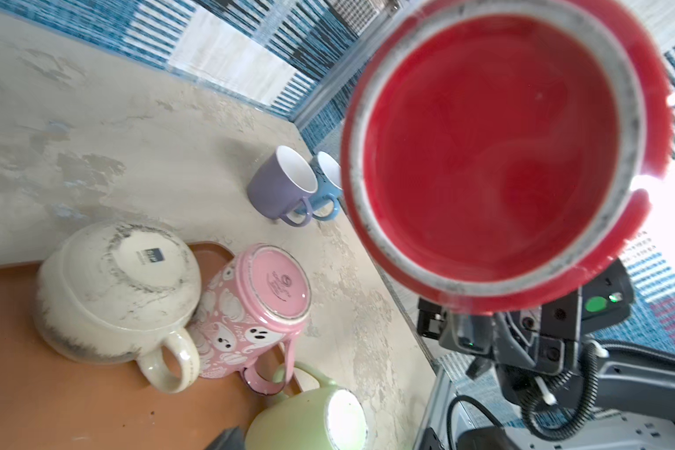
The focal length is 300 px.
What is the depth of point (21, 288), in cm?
22.3
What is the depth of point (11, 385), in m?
0.20
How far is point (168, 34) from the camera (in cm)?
47.5
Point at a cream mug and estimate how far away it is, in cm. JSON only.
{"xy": [120, 278], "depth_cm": 19.9}
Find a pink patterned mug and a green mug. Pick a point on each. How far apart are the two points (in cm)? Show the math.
Pink patterned mug: pixel (252, 311), depth ≈ 24.0 cm
Green mug: pixel (305, 437), depth ≈ 25.5 cm
Offset in the image plane ≈ 11.3 cm
Depth offset = 25.5 − 24.0 = 1.5 cm
Total distance = √(offset in the image plane² + depth offset²) = √(11.3² + 1.5²) = 11.4 cm
